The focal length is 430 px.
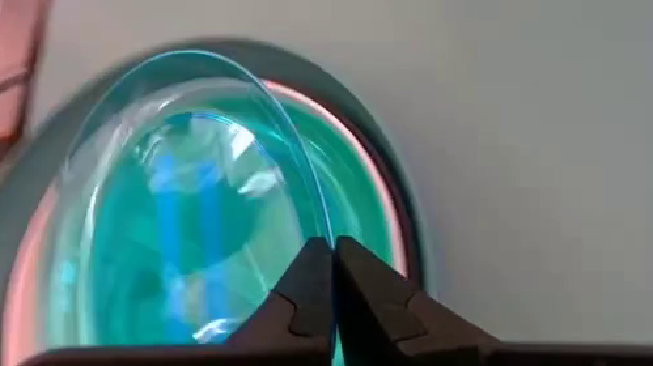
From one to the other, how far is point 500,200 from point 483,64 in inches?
2.52

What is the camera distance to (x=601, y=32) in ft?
0.604

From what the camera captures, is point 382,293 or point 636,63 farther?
point 636,63

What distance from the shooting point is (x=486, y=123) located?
186mm

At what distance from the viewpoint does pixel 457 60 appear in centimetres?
20.1

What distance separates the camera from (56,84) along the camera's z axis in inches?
11.82

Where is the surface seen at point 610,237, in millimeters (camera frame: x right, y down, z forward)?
(99, 19, 157)

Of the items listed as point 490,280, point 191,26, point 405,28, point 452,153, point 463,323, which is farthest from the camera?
point 191,26

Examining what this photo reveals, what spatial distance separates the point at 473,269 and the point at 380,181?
0.051 meters

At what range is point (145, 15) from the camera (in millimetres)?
293

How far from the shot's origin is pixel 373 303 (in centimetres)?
7.1

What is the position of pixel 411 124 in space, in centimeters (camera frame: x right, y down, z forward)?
(3.8, -2.6, 19.7)

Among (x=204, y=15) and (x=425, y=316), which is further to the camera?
(x=204, y=15)

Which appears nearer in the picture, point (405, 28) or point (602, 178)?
point (602, 178)

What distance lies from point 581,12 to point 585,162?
0.226 ft

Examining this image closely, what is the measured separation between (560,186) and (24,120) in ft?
1.137

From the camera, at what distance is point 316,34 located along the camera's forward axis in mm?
235

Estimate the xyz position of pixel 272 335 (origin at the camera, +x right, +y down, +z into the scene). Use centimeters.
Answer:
(-0.8, 2.2, 5.9)

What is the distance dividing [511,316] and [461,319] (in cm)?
10.5

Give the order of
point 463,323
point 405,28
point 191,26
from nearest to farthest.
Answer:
point 463,323
point 405,28
point 191,26

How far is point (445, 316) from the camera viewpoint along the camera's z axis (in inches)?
2.64

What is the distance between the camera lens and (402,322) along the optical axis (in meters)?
0.064
